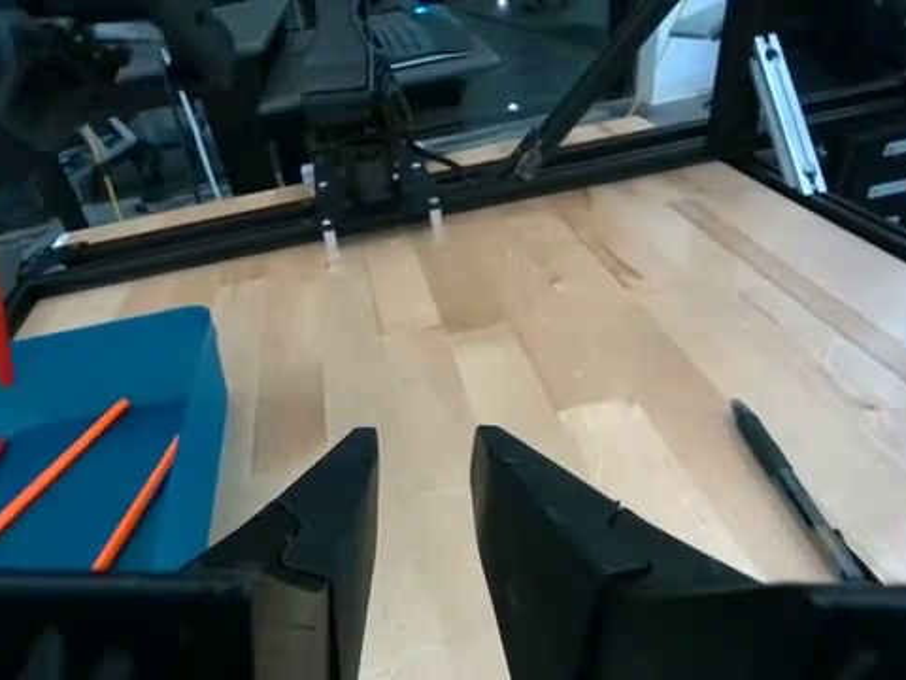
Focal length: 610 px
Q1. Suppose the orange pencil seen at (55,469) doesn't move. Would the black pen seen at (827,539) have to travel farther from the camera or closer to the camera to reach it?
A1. farther

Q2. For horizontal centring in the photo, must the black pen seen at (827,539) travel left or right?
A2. left

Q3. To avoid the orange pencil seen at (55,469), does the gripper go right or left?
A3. right

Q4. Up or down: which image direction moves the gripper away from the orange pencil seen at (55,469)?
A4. up

